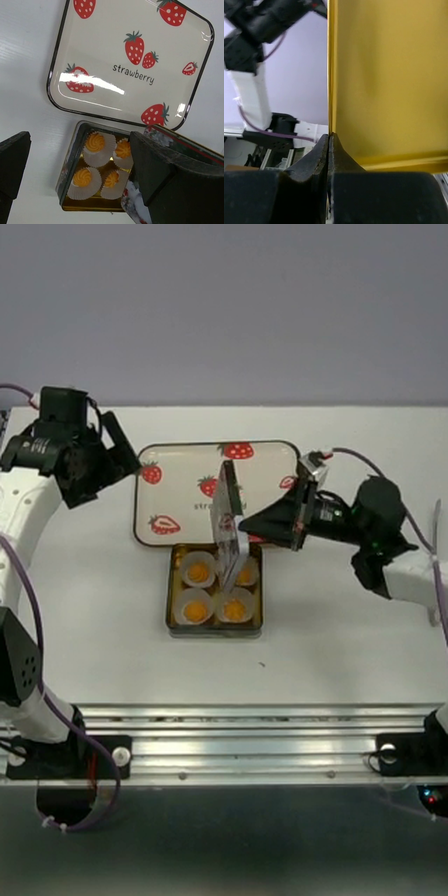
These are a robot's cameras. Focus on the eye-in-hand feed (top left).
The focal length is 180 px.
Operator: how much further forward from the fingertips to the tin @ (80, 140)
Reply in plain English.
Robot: Along where the gripper points, the separation between its tips and the tin @ (80, 140) is 9.1 centimetres.
